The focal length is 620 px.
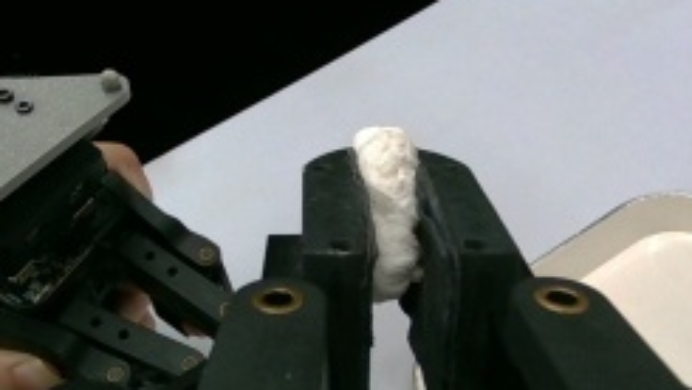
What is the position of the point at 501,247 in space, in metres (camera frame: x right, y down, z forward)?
(0.019, 0.006, 0.077)

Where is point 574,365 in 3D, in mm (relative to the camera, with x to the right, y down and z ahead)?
(22, 16, 60)

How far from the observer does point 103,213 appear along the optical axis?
6.49 inches

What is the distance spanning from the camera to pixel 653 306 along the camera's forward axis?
252 millimetres

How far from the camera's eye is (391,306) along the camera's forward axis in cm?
31.0

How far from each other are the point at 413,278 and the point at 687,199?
0.708 ft

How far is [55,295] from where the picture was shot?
0.15 meters

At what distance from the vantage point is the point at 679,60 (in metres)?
0.36

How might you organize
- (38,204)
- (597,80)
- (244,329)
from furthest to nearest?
(597,80) → (38,204) → (244,329)

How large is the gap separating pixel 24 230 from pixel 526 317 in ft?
0.40

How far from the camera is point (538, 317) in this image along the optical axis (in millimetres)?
68

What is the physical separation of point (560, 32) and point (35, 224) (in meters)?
0.39

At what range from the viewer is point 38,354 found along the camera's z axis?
0.15 meters

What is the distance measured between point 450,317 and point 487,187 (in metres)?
0.28

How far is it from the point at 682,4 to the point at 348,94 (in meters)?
0.24

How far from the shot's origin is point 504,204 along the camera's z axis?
0.33 m

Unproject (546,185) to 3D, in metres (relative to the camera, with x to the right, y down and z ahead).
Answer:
(0.106, -0.006, 0.330)

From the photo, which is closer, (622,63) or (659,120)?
(659,120)

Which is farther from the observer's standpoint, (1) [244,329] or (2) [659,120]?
(2) [659,120]

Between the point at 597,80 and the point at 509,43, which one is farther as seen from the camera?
the point at 509,43

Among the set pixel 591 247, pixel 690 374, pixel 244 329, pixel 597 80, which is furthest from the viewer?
pixel 597 80

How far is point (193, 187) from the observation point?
47.9cm

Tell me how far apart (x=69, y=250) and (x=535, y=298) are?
0.416 feet
